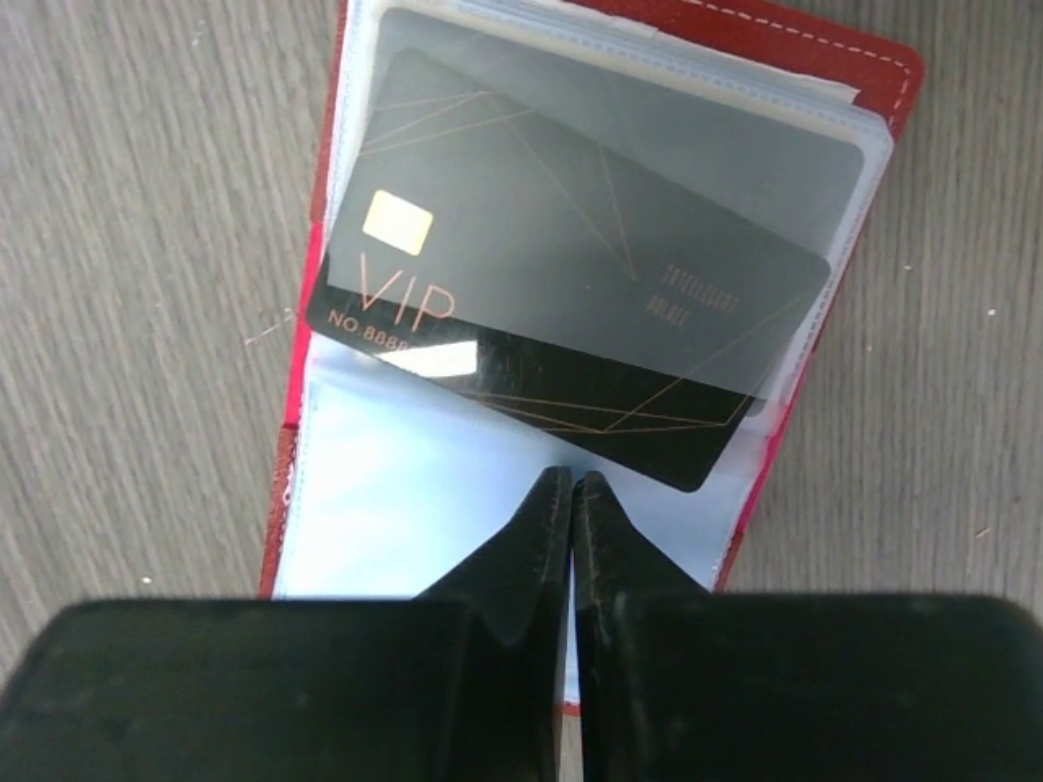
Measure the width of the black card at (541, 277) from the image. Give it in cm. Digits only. 5.2
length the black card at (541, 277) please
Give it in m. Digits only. 0.085
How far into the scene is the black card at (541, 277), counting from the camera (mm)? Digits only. 130
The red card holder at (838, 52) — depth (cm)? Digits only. 12.4
